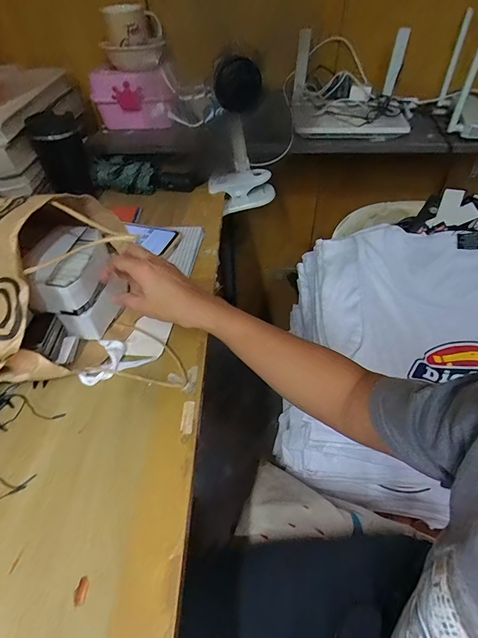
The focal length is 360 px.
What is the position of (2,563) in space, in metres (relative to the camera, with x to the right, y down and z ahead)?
(-0.196, 0.201, 0.294)

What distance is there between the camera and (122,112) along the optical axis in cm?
76.0

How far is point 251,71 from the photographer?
56.4 centimetres

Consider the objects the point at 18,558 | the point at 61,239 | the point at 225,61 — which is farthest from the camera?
the point at 225,61

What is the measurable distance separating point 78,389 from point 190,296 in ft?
0.574

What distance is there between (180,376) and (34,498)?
0.180m

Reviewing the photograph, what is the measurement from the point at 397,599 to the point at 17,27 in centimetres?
121.0

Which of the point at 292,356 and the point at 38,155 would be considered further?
the point at 38,155

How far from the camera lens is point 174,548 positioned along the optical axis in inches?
11.74

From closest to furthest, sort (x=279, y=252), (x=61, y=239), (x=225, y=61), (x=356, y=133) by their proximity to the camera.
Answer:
(x=61, y=239) → (x=225, y=61) → (x=356, y=133) → (x=279, y=252)

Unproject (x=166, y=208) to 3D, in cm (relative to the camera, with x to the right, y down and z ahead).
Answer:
(-14.3, -21.8, 70.4)

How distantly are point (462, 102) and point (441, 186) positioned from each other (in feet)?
0.655

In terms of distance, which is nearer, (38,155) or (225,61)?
(225,61)

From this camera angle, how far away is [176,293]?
35.5 centimetres

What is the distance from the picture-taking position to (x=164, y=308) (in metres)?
0.358

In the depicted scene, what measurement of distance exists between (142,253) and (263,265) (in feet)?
2.794

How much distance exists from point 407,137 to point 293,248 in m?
0.497

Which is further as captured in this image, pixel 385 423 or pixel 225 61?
pixel 225 61

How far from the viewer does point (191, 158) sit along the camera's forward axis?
0.808 metres

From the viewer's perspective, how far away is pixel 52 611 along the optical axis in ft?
0.891

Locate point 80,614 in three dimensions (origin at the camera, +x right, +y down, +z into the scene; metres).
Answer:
(-0.121, 0.224, 0.271)

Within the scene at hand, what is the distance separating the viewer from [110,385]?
0.400 metres

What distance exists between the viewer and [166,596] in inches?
10.91
